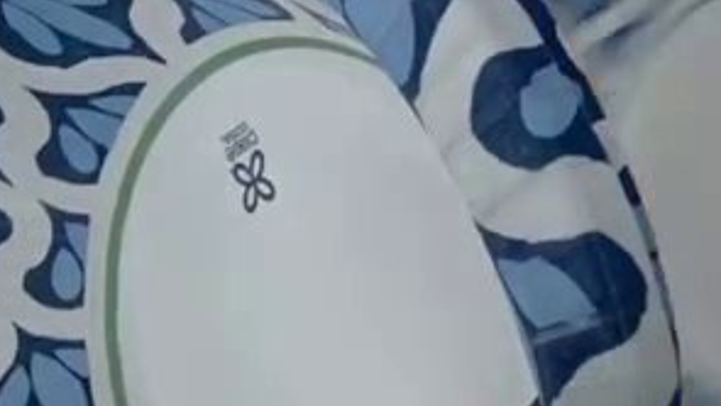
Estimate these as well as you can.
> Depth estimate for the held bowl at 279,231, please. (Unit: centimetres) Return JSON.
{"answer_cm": 16.4}
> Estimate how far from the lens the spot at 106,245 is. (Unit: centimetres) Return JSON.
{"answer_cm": 18.9}
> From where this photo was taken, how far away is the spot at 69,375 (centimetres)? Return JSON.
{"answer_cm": 19.0}
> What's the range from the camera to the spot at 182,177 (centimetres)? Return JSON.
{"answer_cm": 17.7}
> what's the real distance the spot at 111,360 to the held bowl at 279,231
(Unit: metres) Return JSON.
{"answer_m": 0.058}
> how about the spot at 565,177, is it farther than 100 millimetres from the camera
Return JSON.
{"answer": false}
